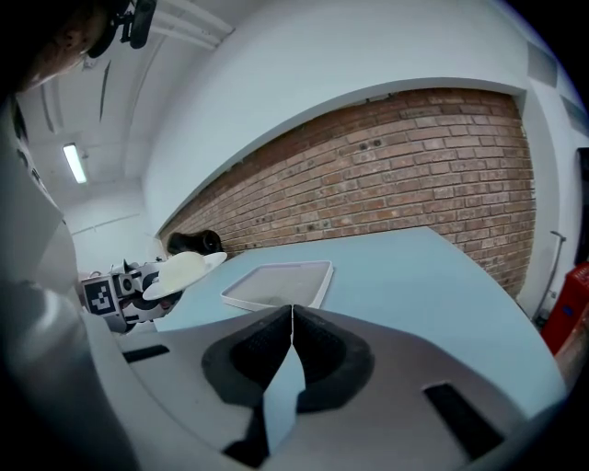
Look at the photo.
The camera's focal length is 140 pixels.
measured depth of the tray at (276, 286): 40.1cm
measured depth of the point at (269, 109): 61.1cm
measured depth of the point at (413, 167): 50.2cm
